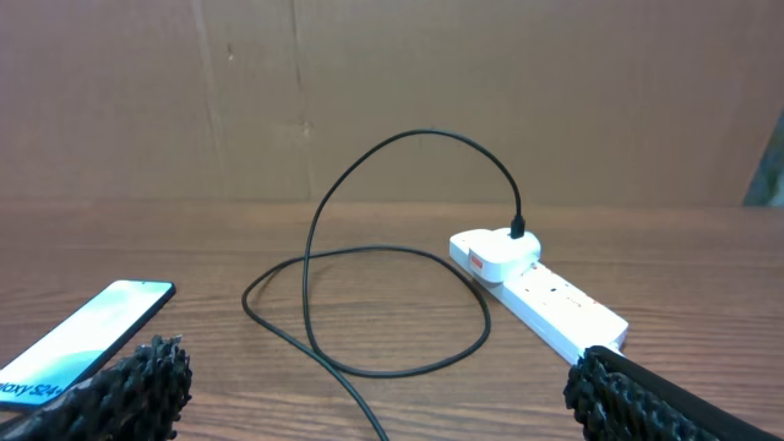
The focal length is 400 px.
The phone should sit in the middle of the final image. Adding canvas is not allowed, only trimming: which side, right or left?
right
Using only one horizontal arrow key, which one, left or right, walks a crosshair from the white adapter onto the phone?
left
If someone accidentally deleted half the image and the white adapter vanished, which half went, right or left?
right
